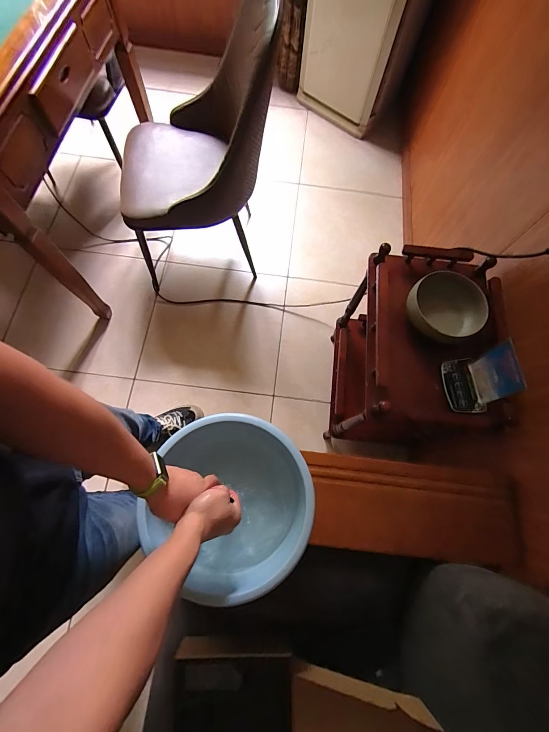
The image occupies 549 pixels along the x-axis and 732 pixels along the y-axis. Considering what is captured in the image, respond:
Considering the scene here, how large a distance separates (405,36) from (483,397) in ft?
5.126

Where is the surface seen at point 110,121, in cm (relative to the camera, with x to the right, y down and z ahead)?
(-84.0, -125.4, 160.7)

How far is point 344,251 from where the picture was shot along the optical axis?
148.2cm

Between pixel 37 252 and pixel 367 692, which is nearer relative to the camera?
pixel 367 692

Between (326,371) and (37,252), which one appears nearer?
(37,252)

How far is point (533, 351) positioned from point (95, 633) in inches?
36.29

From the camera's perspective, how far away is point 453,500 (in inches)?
27.35

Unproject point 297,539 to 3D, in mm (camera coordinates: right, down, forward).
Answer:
(41, 306, 554)

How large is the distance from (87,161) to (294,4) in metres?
1.197

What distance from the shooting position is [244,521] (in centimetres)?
62.1

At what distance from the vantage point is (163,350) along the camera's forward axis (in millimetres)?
1356

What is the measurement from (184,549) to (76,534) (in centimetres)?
16.2

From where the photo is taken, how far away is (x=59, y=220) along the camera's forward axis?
4.748ft

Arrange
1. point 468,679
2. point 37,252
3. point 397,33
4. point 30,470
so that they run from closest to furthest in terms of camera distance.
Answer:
point 30,470, point 468,679, point 37,252, point 397,33

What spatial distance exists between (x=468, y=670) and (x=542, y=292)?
78.0 cm

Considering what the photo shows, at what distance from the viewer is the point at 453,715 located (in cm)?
53.8

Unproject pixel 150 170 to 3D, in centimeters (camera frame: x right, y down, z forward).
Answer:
(-43.7, -69.2, 110.9)

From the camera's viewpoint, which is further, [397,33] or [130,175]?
[397,33]

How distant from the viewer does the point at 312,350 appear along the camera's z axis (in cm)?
136.1

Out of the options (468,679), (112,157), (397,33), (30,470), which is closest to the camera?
(30,470)

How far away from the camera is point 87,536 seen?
0.468 m

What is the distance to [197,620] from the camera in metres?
0.775

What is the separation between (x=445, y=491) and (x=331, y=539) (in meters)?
0.280
